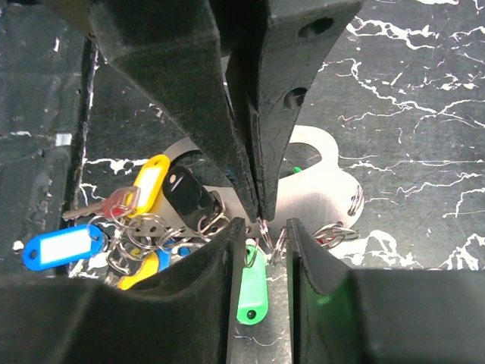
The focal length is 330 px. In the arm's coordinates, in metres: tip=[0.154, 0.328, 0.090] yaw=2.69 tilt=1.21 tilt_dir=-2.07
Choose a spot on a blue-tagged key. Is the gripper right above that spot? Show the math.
Blue-tagged key: pixel (58, 248)
Going straight down, the gripper lands at: (255, 246)
Offset right in the picture ≈ -0.122 m
Offset up in the picture ≈ -0.001 m
Picture right, in the arm's axes = (cos(yaw), sin(yaw)) = (cos(2.69), sin(2.69)) = (-0.900, 0.436)
Picture up, in the arm's axes = (-sin(yaw), cos(yaw)) = (-0.436, -0.900)
Move = offset right × picture right + offset up × picture up = -0.122 × (-0.900, 0.436) + (-0.001) × (-0.436, -0.900) = (0.110, -0.052) m
New position = tip + move = (0.154, 0.328) + (0.110, -0.052) = (0.264, 0.276) m
Length of the move = √(0.110² + (-0.052)²) = 0.122 m
Lined up (within 0.02 m)? 0.122 ≥ 0.02, so no
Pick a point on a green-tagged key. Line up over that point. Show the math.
Green-tagged key: pixel (252, 302)
Going straight down, the gripper lands at: (255, 246)
Offset right in the picture ≈ -0.002 m
Offset up in the picture ≈ -0.034 m
Picture right, in the arm's axes = (cos(yaw), sin(yaw)) = (cos(2.69), sin(2.69)) = (-0.900, 0.436)
Picture up, in the arm's axes = (-sin(yaw), cos(yaw)) = (-0.436, -0.900)
Move = offset right × picture right + offset up × picture up = -0.002 × (-0.900, 0.436) + (-0.034) × (-0.436, -0.900) = (0.017, 0.030) m
New position = tip + move = (0.154, 0.328) + (0.017, 0.030) = (0.171, 0.358) m
Length of the move = √(0.017² + 0.030²) = 0.034 m
Lined up already (within 0.02 m)? 0.034 ≥ 0.02, so no
